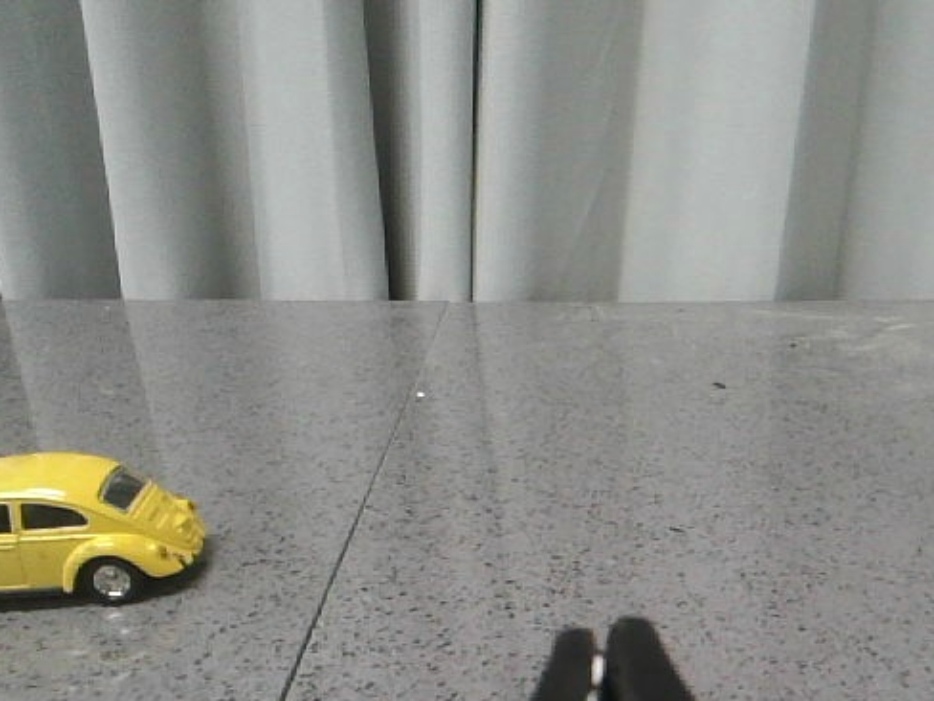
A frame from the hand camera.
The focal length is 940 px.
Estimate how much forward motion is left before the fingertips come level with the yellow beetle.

In the pointing direction, the distance still to close between the jaws and the yellow beetle is 0.176 m.

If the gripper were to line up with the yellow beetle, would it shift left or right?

From the hand's current position, the yellow beetle is to the left.

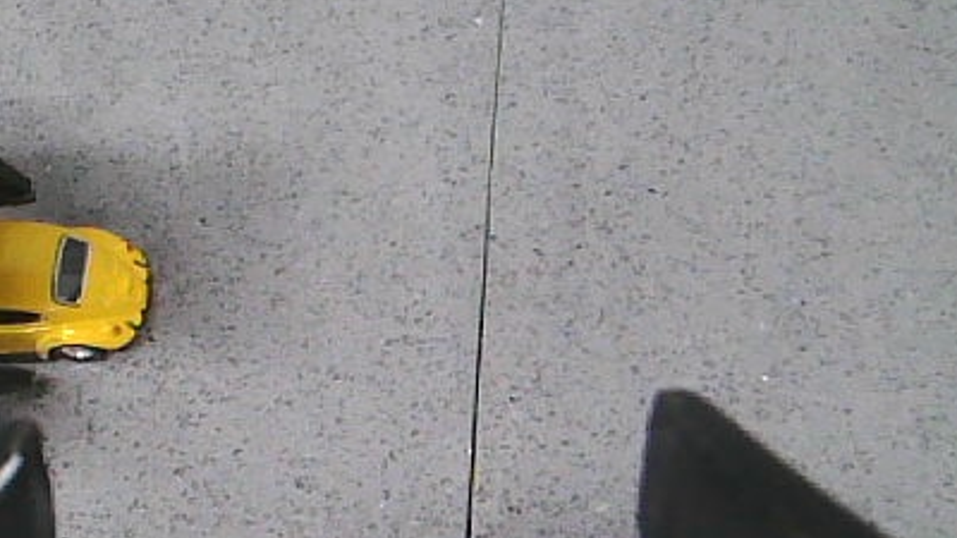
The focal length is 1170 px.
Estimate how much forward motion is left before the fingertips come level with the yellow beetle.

In the pointing direction, the distance still to close between the jaws and the yellow beetle is 0.266 m.

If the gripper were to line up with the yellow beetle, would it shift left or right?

From the hand's current position, the yellow beetle is to the left.

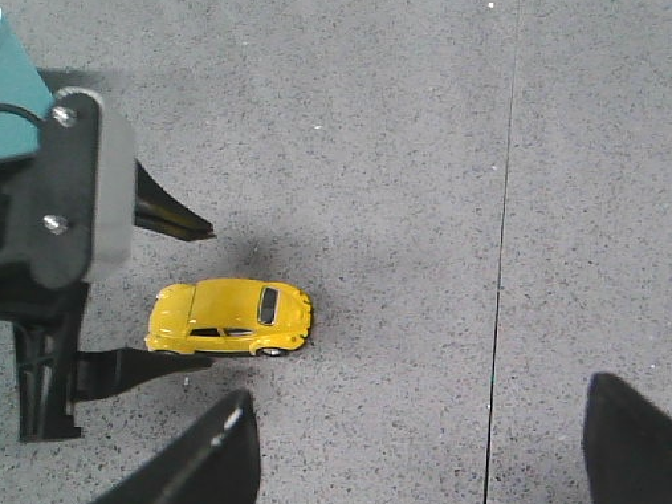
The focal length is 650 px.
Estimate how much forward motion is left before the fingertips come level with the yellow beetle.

In the pointing direction, the distance still to close between the jaws and the yellow beetle is 0.267 m.

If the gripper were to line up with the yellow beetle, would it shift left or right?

From the hand's current position, the yellow beetle is to the left.

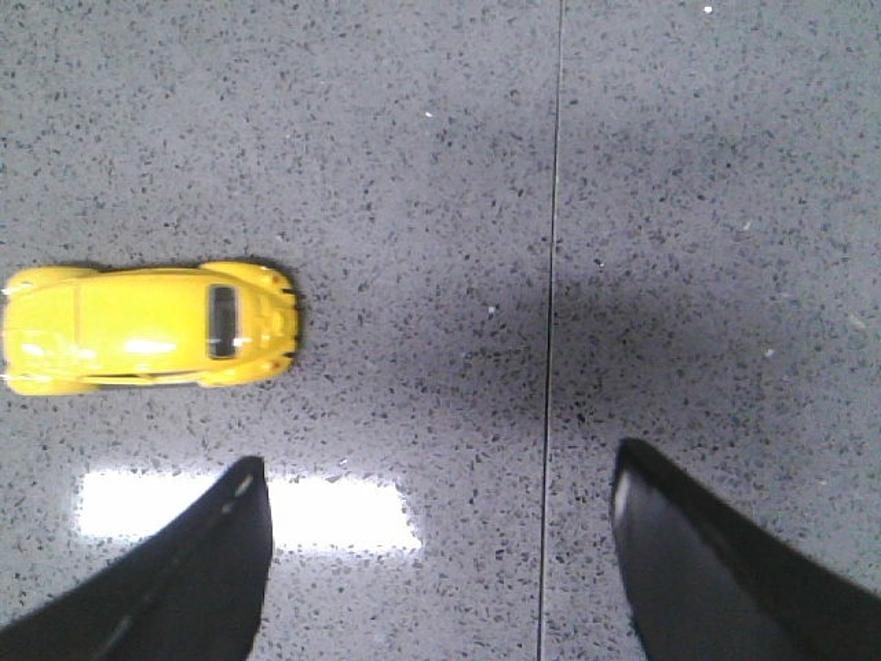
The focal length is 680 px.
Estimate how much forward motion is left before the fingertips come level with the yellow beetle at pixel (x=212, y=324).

In the pointing direction, the distance still to close between the jaws and the yellow beetle is 0.129 m.

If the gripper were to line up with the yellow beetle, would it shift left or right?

From the hand's current position, the yellow beetle is to the left.

